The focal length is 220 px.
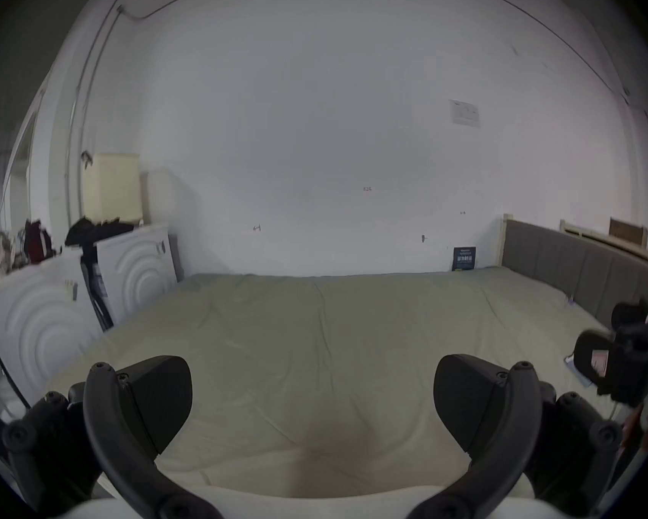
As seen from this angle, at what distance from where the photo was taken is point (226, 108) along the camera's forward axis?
1.021 meters

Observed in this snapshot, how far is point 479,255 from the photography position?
3.898ft

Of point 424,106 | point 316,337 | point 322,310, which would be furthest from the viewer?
point 424,106

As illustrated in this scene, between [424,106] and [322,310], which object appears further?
[424,106]

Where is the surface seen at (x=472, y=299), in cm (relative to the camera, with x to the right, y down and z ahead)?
(63.2, 17.2, 77.5)

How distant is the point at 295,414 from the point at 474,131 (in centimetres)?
161.4

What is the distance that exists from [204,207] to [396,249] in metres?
1.196

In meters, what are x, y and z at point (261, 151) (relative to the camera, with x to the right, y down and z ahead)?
(-0.348, -0.611, 1.095)

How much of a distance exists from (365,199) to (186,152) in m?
1.178

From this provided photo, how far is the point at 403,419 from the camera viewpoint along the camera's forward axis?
344 millimetres

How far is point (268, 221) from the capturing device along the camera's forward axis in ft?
3.932

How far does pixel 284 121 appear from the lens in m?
1.041

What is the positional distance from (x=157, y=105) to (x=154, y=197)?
71.9 centimetres

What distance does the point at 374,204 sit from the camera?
1.147m

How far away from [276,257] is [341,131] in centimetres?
81.0

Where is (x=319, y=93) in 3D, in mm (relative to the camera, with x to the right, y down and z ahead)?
(-16, -932, 987)

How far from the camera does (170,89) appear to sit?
0.960 m

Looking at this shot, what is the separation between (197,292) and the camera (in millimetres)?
930

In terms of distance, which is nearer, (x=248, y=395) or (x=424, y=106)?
(x=248, y=395)

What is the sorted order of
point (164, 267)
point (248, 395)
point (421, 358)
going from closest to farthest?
point (248, 395) < point (421, 358) < point (164, 267)

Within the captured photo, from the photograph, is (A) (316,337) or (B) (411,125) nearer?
(A) (316,337)

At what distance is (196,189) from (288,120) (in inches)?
27.97

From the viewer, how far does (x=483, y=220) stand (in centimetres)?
112.9
